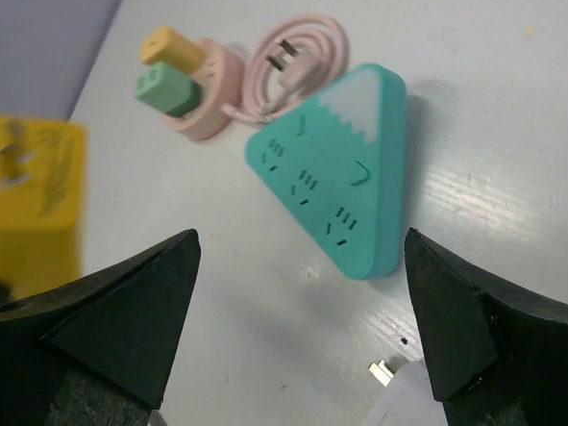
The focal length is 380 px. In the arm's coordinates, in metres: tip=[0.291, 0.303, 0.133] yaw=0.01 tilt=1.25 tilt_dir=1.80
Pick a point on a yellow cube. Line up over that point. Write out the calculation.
Yellow cube: at (165, 46)
Where the gripper would land: (410, 269)
Offset right in the picture ≈ -0.185 m
Offset up in the picture ≈ 0.203 m
Picture right, in the arm's axes = (cos(yaw), sin(yaw)) = (cos(0.01), sin(0.01)) = (1.000, 0.010)
Picture up, in the arm's axes = (-sin(yaw), cos(yaw)) = (-0.010, 1.000)
Move = offset right * picture right + offset up * picture up = -0.185 * (1.000, 0.010) + 0.203 * (-0.010, 1.000) = (-0.187, 0.201) m
Target = tip + move = (0.291, 0.303) + (-0.187, 0.201) = (0.104, 0.504) m
Length of the move = sqrt((-0.187)^2 + 0.201^2) = 0.275 m
Already lined up (within 0.02 m)? 0.275 >= 0.02, so no
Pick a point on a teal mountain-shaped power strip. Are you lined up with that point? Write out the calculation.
Teal mountain-shaped power strip: at (330, 157)
Where the gripper would land: (410, 269)
Offset right in the picture ≈ -0.033 m
Offset up in the picture ≈ 0.071 m
Picture right, in the arm's axes = (cos(yaw), sin(yaw)) = (cos(0.01), sin(0.01)) = (1.000, 0.010)
Picture up, in the arm's axes = (-sin(yaw), cos(yaw)) = (-0.010, 1.000)
Move = offset right * picture right + offset up * picture up = -0.033 * (1.000, 0.010) + 0.071 * (-0.010, 1.000) = (-0.034, 0.071) m
Target = tip + move = (0.291, 0.303) + (-0.034, 0.071) = (0.257, 0.374) m
Length of the move = sqrt((-0.034)^2 + 0.071^2) = 0.079 m
Lined up (within 0.02 m)? 0.079 >= 0.02, so no
